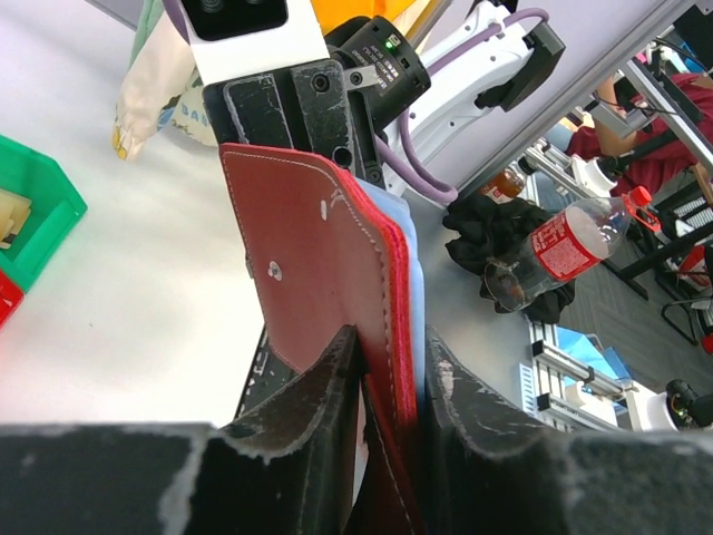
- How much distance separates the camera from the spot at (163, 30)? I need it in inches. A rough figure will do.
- The camera is 17 in from the spot at (163, 30).
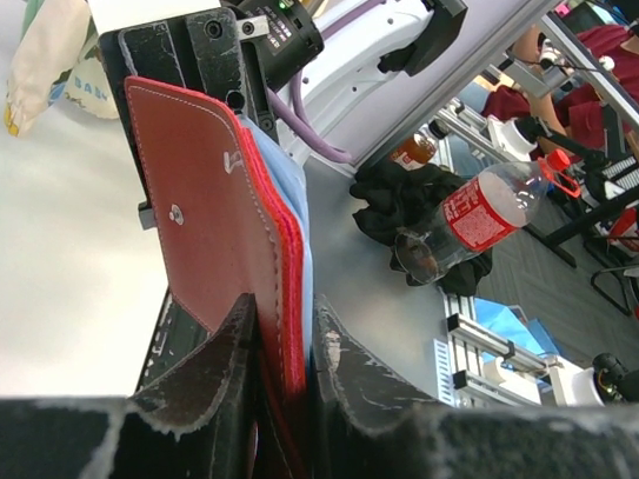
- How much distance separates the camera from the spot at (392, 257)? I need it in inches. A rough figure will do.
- The camera is 37 in from the spot at (392, 257).
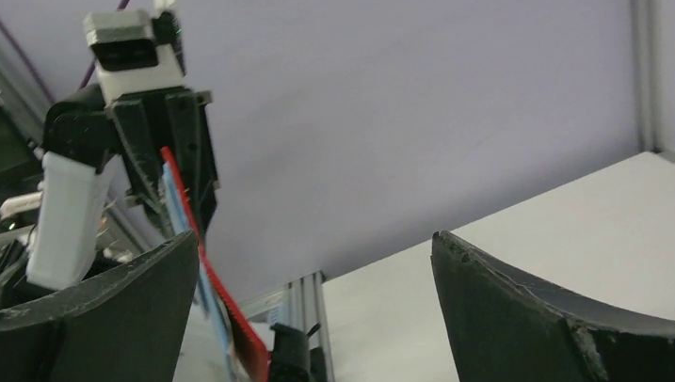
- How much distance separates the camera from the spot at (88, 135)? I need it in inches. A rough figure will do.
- The camera is 15 in from the spot at (88, 135).
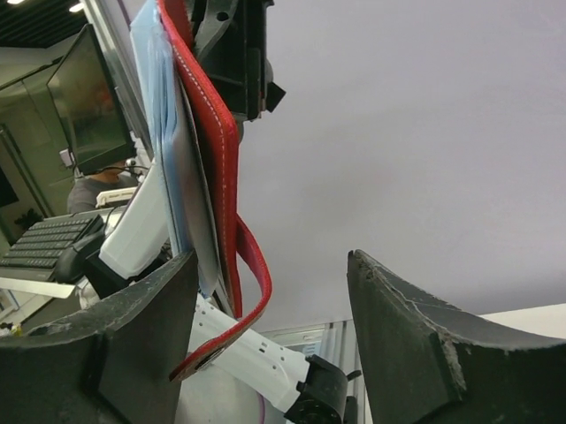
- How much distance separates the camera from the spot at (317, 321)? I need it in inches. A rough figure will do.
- The camera is 33 in from the spot at (317, 321).
